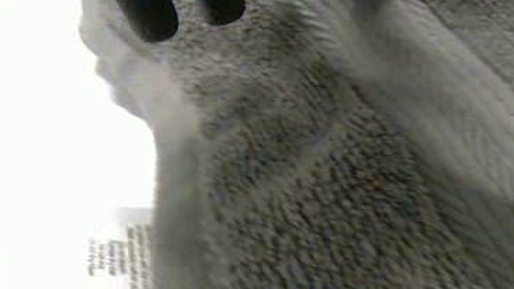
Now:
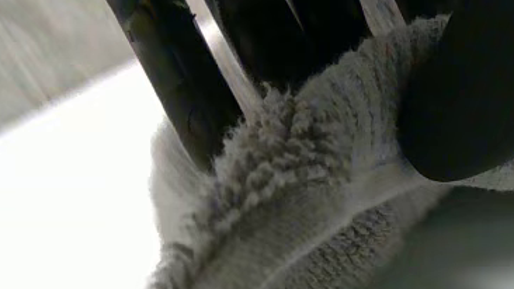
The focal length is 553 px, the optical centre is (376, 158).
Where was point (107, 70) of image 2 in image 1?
out of view
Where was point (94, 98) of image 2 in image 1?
out of view
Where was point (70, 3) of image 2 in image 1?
out of view
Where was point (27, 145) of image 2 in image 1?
out of view
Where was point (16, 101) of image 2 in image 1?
out of view
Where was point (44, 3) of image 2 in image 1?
out of view
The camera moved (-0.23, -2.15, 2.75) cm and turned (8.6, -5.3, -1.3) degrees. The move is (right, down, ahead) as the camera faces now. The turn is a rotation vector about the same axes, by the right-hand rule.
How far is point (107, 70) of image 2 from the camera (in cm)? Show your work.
Same point in image 1: out of view, so can't triangulate
Estimated depth ≈ 67.8 cm
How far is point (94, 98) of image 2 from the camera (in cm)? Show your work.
Same point in image 1: out of view, so can't triangulate
Estimated depth ≈ 62.3 cm
